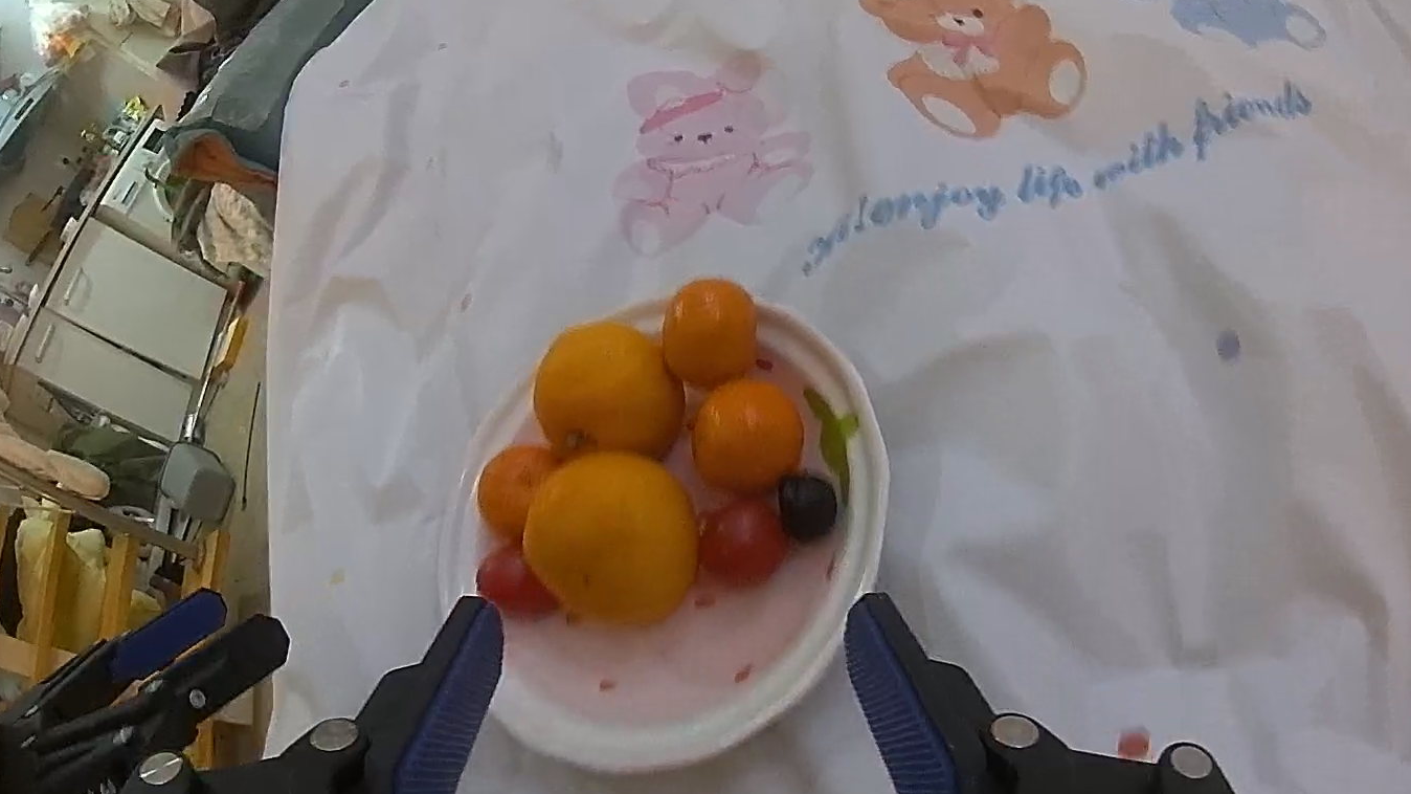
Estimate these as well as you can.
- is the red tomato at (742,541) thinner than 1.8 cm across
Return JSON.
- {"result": false}
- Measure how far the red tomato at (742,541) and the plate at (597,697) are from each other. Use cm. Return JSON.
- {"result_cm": 8.6}
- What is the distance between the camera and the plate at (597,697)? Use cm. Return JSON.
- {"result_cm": 23.7}
